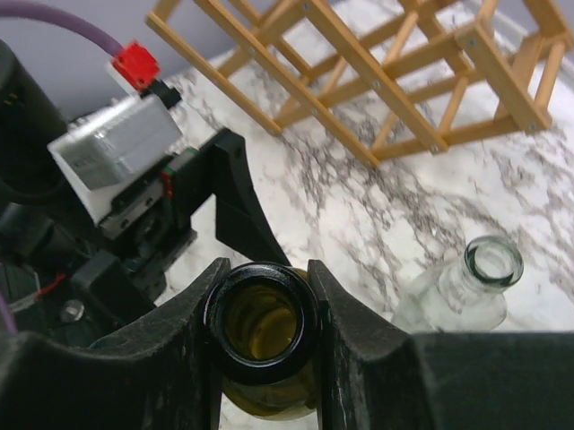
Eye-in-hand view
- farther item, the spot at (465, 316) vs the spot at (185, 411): The spot at (465, 316).
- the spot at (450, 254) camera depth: 47.0 cm.
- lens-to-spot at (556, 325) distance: 41.8 cm.
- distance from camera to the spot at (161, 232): 26.6 cm.
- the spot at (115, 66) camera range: 18.5 cm.
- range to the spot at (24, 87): 20.3 cm.
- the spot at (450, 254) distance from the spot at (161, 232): 35.1 cm.
